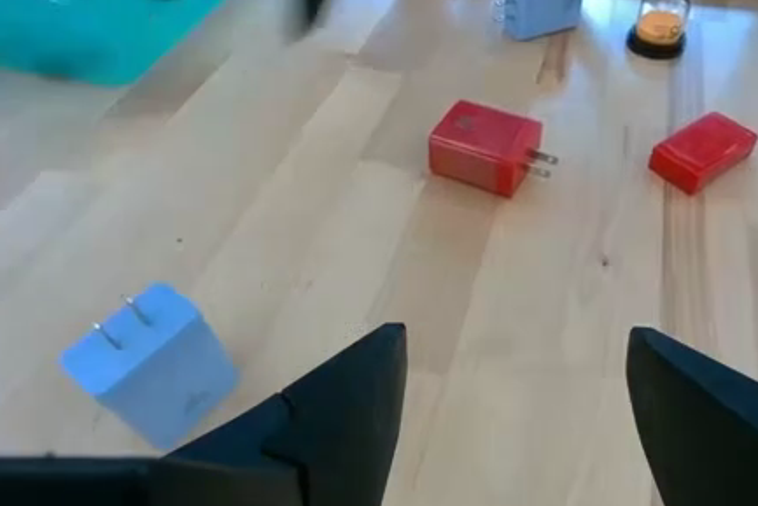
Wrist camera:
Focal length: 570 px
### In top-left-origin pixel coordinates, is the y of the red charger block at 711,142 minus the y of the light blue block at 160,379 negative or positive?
Negative.

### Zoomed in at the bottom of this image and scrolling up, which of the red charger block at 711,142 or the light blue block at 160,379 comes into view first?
The light blue block.

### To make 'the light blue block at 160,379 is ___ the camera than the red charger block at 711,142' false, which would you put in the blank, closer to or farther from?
Farther from.

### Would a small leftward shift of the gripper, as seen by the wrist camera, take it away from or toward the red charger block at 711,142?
Away from.

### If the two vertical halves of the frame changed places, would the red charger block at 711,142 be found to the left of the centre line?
Yes.

